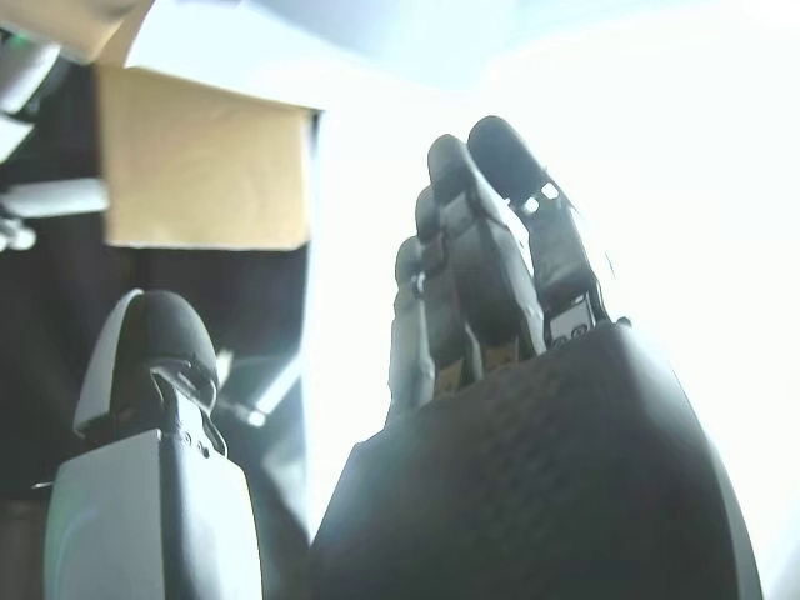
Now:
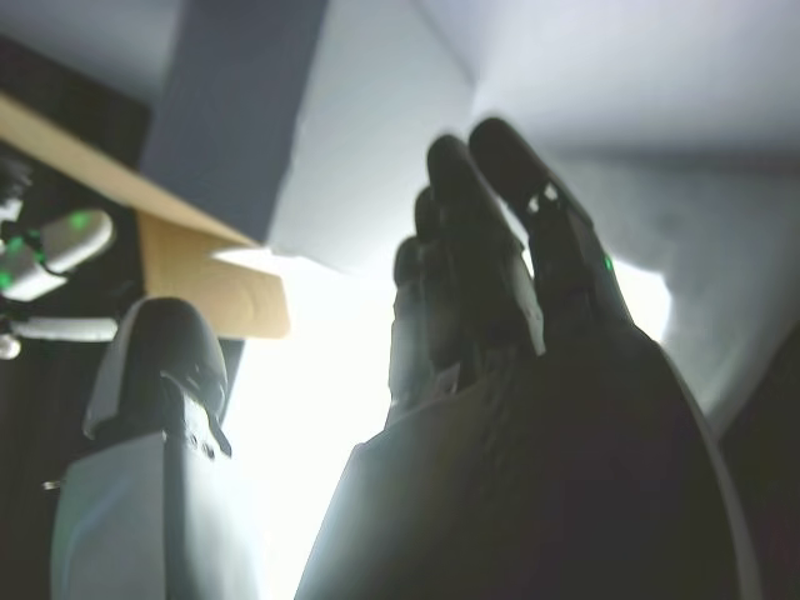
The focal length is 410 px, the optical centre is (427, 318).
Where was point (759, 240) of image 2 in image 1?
out of view
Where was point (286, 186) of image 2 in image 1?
out of view
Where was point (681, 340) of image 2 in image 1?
out of view
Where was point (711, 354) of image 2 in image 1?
out of view
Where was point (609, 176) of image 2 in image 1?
out of view
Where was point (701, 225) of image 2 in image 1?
out of view
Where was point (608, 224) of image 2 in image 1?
out of view
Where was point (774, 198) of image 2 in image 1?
out of view
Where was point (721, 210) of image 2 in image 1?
out of view
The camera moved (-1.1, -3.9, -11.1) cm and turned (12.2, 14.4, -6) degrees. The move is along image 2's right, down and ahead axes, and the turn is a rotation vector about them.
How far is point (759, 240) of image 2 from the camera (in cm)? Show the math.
Match in image 1: out of view, so can't triangulate
Depth ~ 30.3 cm
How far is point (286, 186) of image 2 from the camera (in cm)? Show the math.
Match in image 1: out of view, so can't triangulate
Depth ~ 21.4 cm
